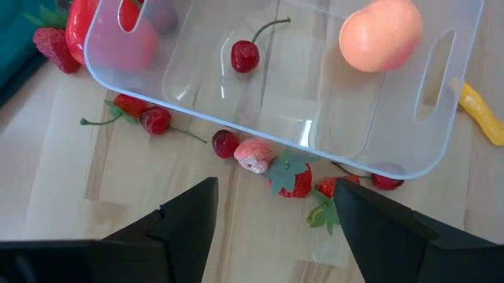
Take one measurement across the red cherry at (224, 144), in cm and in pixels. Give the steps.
Real size ≈ 1.9 cm
Edges: (212, 137), (234, 149)
Size in the image = sqrt((234 - 212)^2 + (149 - 137)^2) = 25 px
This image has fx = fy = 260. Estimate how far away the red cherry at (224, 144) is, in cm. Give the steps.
Depth = focal length * real size / size in the image = 260 * 1.9 / 25 = 19.8 cm
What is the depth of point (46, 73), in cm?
21.6
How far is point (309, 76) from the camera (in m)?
0.214
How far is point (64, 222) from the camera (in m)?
0.206
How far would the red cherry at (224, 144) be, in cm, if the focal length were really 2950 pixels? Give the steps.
Depth = focal length * real size / size in the image = 2950 * 1.9 / 25 = 224.2 cm
